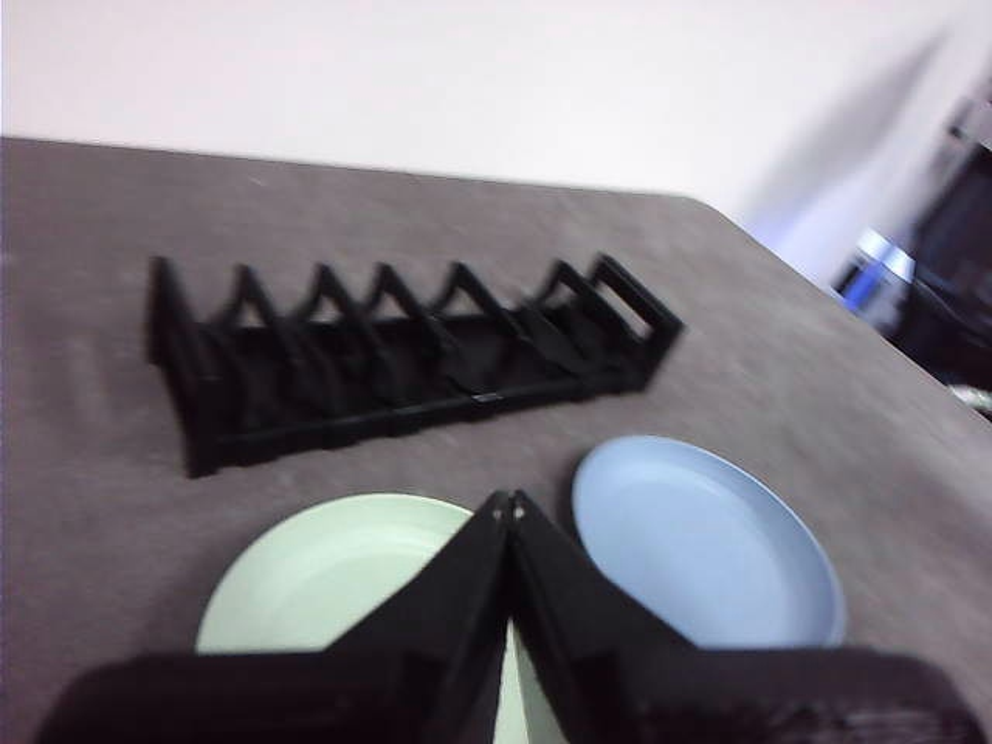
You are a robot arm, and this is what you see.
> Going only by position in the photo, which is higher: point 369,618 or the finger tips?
the finger tips
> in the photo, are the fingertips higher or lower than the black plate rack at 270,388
lower
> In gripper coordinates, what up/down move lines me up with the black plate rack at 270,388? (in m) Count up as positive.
-0.098
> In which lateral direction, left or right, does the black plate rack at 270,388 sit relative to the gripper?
left
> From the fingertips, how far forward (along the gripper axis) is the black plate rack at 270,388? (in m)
0.312
